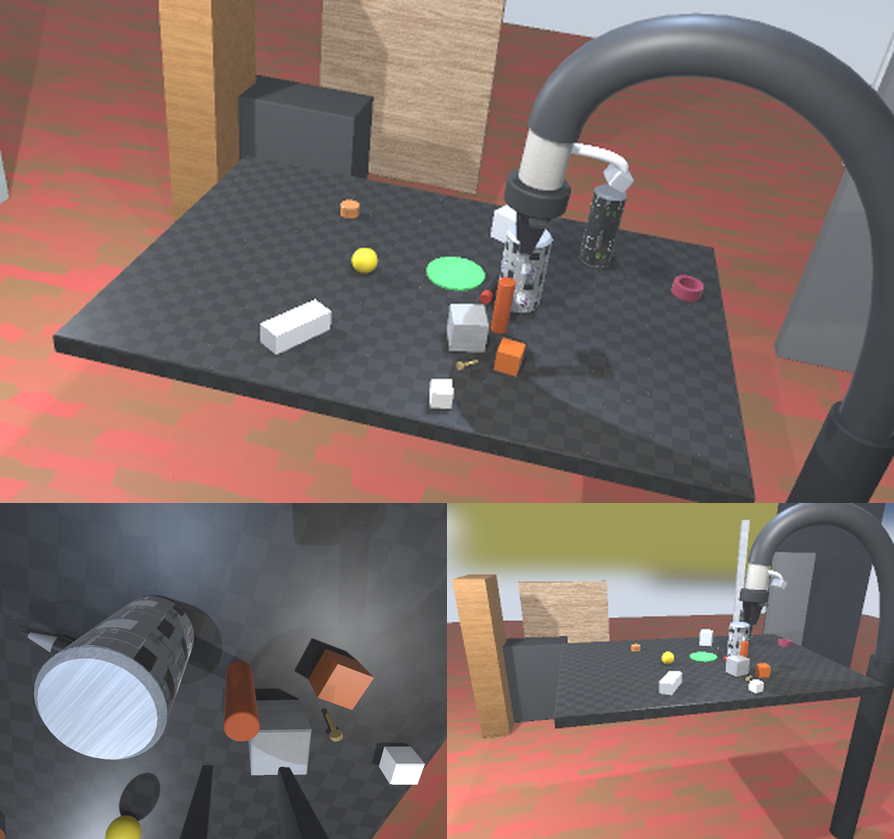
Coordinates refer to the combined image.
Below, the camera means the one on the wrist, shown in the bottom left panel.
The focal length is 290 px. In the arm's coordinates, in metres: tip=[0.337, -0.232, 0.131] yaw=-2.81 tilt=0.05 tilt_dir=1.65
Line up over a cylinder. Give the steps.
Cylinder: pixel (240, 703)
Where the gripper would land: (238, 658)
Error right in the picture ≈ -0.001 m
Error up in the picture ≈ -0.002 m
Picture right, in the arm's axes = (cos(yaw), sin(yaw)) = (cos(-2.81), sin(-2.81)) = (-0.946, -0.326)
Picture up, in the arm's axes = (-sin(yaw), cos(yaw)) = (0.326, -0.946)
Move = error right × picture right + error up × picture up = -0.001 × (-0.946, -0.326) + (-0.002) × (0.326, -0.946) = (0.000, 0.002) m
New position = tip + move = (0.337, -0.232) + (0.000, 0.002) = (0.337, -0.230) m
Distance to move = √(0.000² + 0.002²) = 0.002 m
Lined up already (within 0.02 m)? 0.002 < 0.02, so yes
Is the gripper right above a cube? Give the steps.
Cube: pixel (281, 738)
Where the gripper would land: (238, 658)
Error right in the picture ≈ 0.035 m
Error up in the picture ≈ -0.049 m
Picture right, in the arm's axes = (cos(yaw), sin(yaw)) = (cos(-2.81), sin(-2.81)) = (-0.946, -0.326)
Picture up, in the arm's axes = (-sin(yaw), cos(yaw)) = (0.326, -0.946)
Move = error right × picture right + error up × picture up = 0.035 × (-0.946, -0.326) + (-0.049) × (0.326, -0.946) = (-0.049, 0.035) m
New position = tip + move = (0.337, -0.232) + (-0.049, 0.035) = (0.288, -0.197) m
Distance to move = √((-0.049)² + 0.035²) = 0.060 m
Lined up (within 0.02 m)? 0.060 ≥ 0.02, so no
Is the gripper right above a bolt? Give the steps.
Bolt: pixel (334, 731)
Where the gripper would land: (238, 658)
Error right in the picture ≈ 0.095 m
Error up in the picture ≈ -0.072 m
Picture right, in the arm's axes = (cos(yaw), sin(yaw)) = (cos(-2.81), sin(-2.81)) = (-0.946, -0.326)
Picture up, in the arm's axes = (-sin(yaw), cos(yaw)) = (0.326, -0.946)
Move = error right × picture right + error up × picture up = 0.095 × (-0.946, -0.326) + (-0.072) × (0.326, -0.946) = (-0.113, 0.037) m
New position = tip + move = (0.337, -0.232) + (-0.113, 0.037) = (0.224, -0.195) m
Distance to move = √((-0.113)² + 0.037²) = 0.119 m
Lined up (within 0.02 m)? 0.119 ≥ 0.02, so no
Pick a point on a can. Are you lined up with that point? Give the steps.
Can: pixel (117, 680)
Where the gripper would land: (238, 658)
Error right in the picture ≈ -0.059 m
Error up in the picture ≈ 0.039 m (measured in the arm's xy plane; from this camera angle, the point appears below the landing spot)
Picture right, in the arm's axes = (cos(yaw), sin(yaw)) = (cos(-2.81), sin(-2.81)) = (-0.946, -0.326)
Picture up, in the arm's axes = (-sin(yaw), cos(yaw)) = (0.326, -0.946)
Move = error right × picture right + error up × picture up = -0.059 × (-0.946, -0.326) + 0.039 × (0.326, -0.946) = (0.069, -0.018) m
New position = tip + move = (0.337, -0.232) + (0.069, -0.018) = (0.406, -0.250) m
Distance to move = √(0.069² + (-0.018)²) = 0.071 m
Lined up (within 0.02 m)? 0.071 ≥ 0.02, so no
